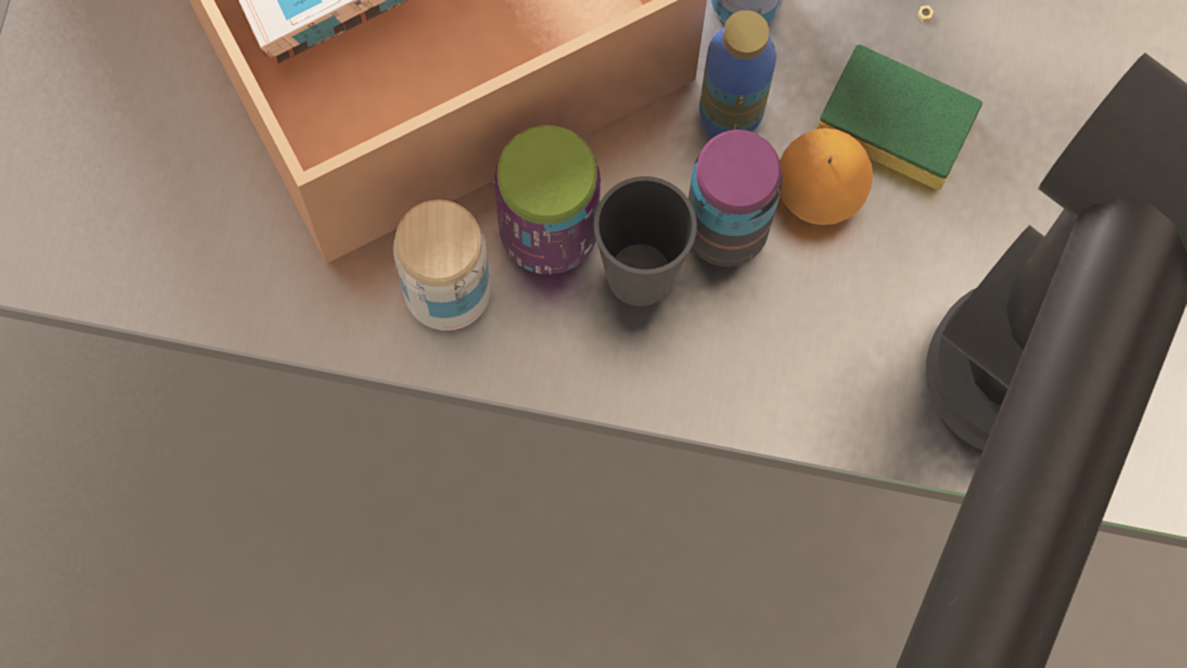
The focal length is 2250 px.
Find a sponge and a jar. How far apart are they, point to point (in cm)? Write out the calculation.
Sponge: pixel (900, 116), depth ≈ 159.9 cm
Jar: pixel (547, 199), depth ≈ 148.2 cm
Offset in the image plane ≈ 25.8 cm
Depth offset = 159.9 - 148.2 = 11.7 cm
Straight-line distance = sqrt(offset in the image plane^2 + depth offset^2) = sqrt(25.8^2 + 11.7^2) = 28.3 cm
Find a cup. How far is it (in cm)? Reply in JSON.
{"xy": [644, 237], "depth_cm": 159.0}
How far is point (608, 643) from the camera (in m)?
2.346
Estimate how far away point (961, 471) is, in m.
1.565
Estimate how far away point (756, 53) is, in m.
1.498
